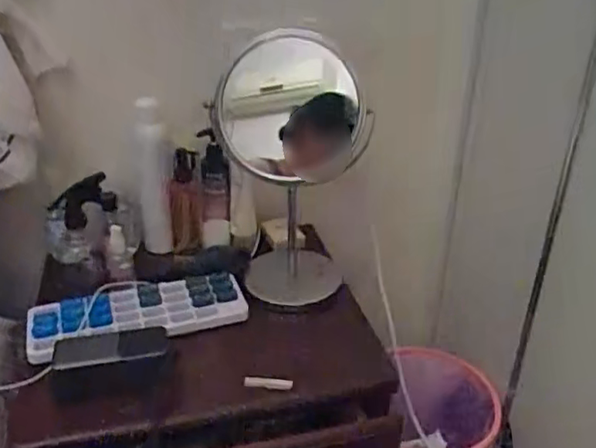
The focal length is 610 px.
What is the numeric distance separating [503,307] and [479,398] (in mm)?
346

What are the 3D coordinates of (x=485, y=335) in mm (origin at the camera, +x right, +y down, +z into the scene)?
(464, 276, 1501)

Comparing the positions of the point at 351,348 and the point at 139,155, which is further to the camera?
the point at 139,155

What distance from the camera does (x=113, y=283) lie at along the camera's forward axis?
88.6 cm

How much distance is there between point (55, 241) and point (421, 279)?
2.815ft

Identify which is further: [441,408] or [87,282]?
[441,408]

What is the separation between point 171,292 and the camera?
2.848 ft

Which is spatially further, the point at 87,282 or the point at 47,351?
the point at 87,282

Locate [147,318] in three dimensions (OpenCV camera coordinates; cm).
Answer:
(-20.1, 12.7, 81.4)

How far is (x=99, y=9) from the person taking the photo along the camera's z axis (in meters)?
0.873

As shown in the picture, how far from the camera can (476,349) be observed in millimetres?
1528

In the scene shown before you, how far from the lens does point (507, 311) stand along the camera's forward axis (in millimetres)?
1441

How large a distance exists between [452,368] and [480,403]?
8.7 cm

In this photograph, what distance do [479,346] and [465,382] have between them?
40.0 centimetres

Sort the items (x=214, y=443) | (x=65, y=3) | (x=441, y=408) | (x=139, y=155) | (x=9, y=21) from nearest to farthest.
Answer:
1. (x=214, y=443)
2. (x=9, y=21)
3. (x=65, y=3)
4. (x=139, y=155)
5. (x=441, y=408)

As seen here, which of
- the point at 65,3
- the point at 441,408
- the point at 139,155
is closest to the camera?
the point at 65,3

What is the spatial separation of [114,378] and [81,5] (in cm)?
53.8

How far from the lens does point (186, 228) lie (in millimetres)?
985

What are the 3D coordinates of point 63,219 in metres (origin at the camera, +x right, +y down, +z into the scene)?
(-0.344, -0.006, 0.893)

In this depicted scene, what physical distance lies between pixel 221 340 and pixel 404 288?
0.782 metres

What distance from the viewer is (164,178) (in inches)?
38.84

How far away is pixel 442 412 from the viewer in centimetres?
118.8

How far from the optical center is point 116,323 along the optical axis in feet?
2.666
